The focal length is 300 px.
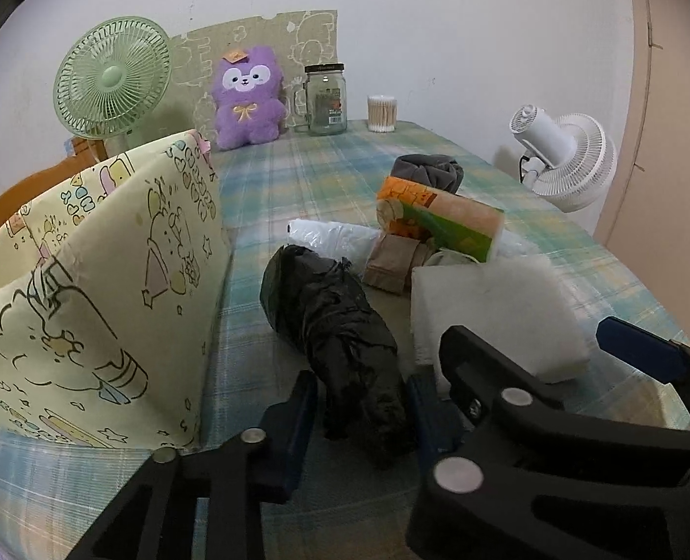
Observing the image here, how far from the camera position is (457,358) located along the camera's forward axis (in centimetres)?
9.2

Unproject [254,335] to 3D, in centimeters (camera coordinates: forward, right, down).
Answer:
(15.5, -4.9, 2.9)

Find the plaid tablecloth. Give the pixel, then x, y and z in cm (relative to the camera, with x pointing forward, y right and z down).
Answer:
(306, 179), at (32.9, -4.4, -11.4)

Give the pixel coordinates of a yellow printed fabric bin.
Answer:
[85, 302]

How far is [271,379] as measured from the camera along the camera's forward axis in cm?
13.3

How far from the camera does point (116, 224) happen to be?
72mm

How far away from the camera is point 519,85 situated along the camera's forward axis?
1.934ft

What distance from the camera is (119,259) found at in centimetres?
7.2

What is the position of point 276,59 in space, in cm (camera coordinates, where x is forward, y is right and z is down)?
(47.7, -14.1, -44.5)

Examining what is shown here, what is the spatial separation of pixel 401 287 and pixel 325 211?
12.2cm

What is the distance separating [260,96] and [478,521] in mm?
597

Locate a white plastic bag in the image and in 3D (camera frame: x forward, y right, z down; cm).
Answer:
[335,238], at (18.3, -0.6, -2.5)

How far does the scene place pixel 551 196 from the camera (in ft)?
1.852

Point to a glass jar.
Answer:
[326, 101]

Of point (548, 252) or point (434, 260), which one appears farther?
point (548, 252)

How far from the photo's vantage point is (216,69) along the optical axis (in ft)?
1.560

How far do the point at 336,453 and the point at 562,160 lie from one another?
29.78 inches

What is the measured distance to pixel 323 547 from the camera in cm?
7.4

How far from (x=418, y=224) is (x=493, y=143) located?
73.5 centimetres

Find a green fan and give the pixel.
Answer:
(112,79)

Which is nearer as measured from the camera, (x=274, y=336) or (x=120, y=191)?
(x=120, y=191)

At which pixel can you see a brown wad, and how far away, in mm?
[394, 263], 172 mm
